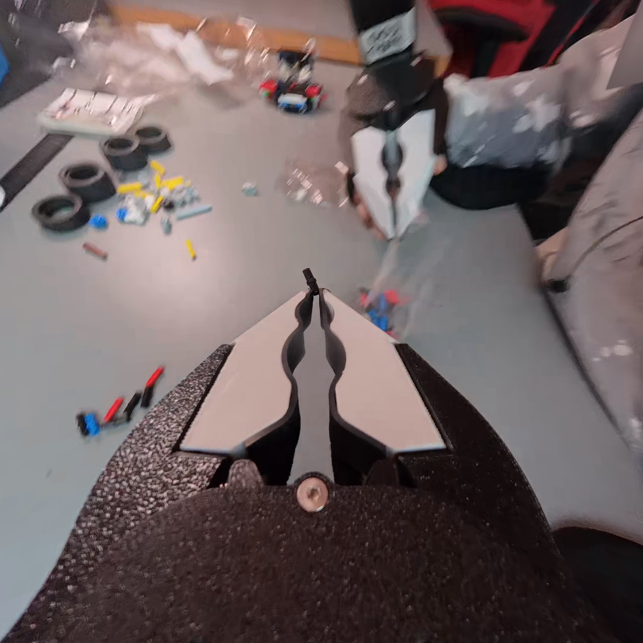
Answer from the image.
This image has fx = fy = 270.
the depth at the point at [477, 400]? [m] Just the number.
0.224
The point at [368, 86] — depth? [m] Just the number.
0.231
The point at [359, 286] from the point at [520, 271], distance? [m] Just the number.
0.188
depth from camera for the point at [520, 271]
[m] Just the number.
0.302
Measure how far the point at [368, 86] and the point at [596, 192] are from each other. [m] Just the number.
0.239
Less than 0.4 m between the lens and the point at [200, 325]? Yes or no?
Yes
